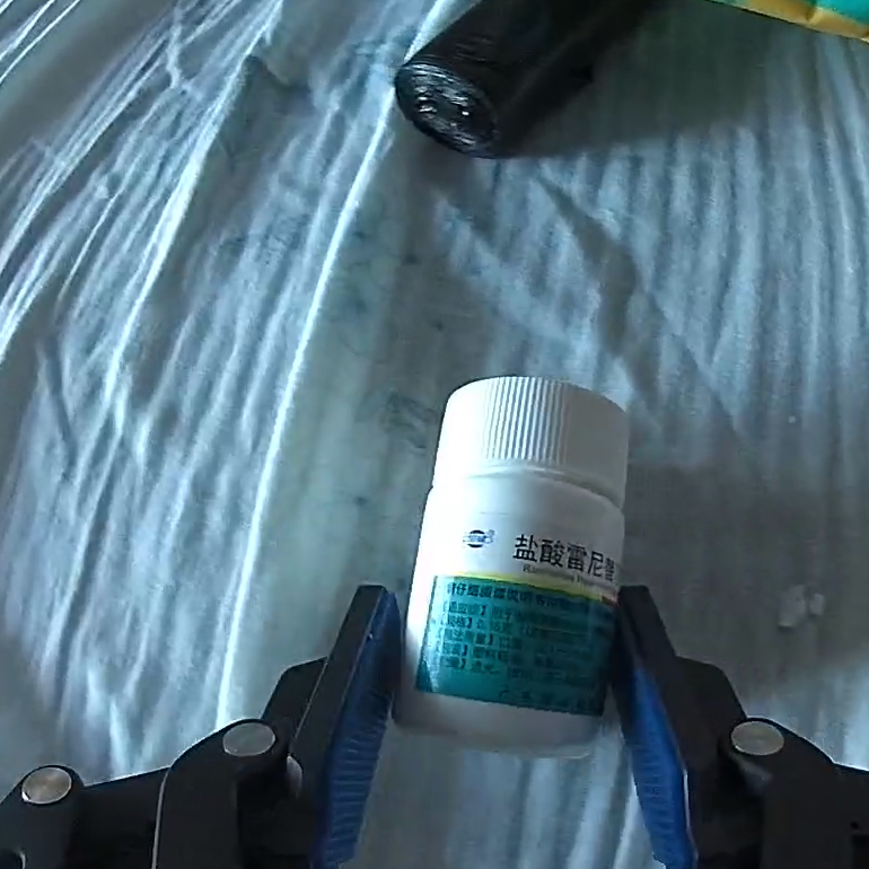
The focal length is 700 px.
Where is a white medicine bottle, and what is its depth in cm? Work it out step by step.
Pixel: (519, 547)
Edge pixels: (494, 749), (542, 378)
Size in the image = sqrt((542 - 494)**2 + (749 - 378)**2) = 374 px
True size ~ 5.9 cm
Distance = focal length * true size / size in the image = 700 * 5.9 / 374 = 11.0 cm
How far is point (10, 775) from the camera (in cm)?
11.7
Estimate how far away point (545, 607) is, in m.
0.099
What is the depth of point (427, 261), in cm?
15.9
